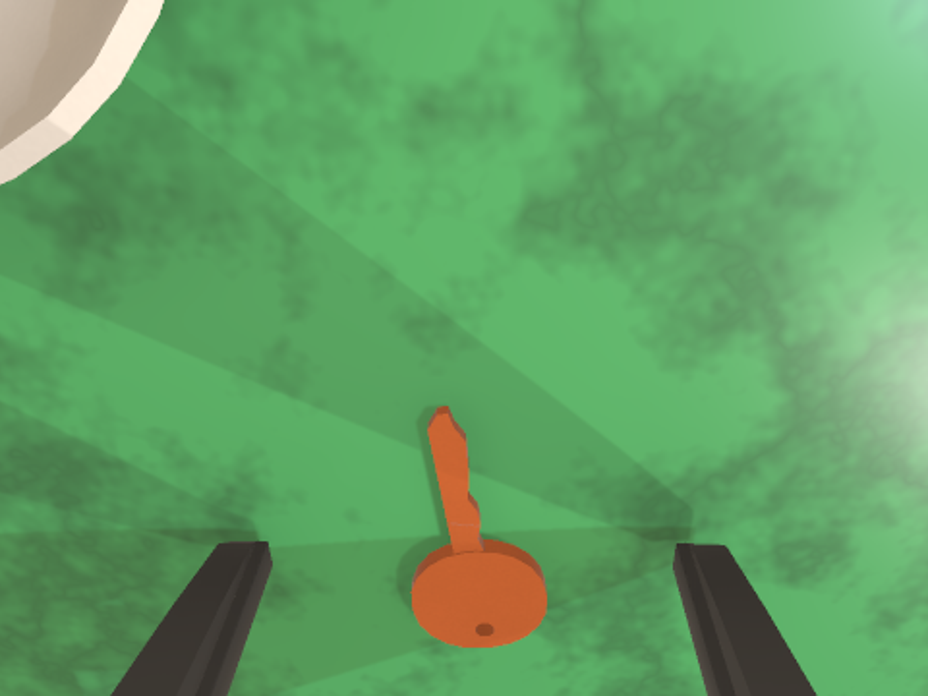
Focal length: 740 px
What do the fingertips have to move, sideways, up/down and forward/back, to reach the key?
right: 0.0 cm, down: 0.4 cm, back: 0.0 cm
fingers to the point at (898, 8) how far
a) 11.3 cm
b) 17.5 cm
a)
